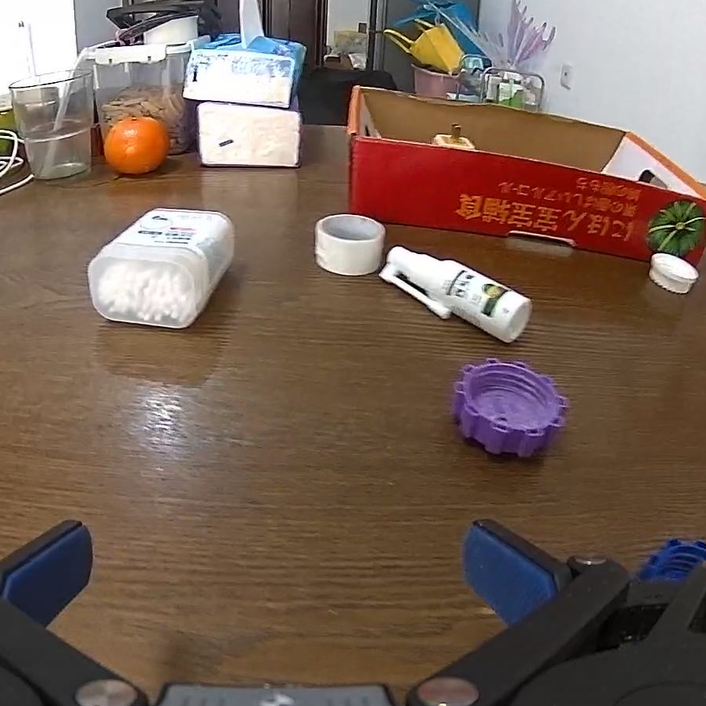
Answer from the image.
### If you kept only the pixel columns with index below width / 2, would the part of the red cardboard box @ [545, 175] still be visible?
No.

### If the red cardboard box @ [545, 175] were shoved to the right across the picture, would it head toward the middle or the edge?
The edge.

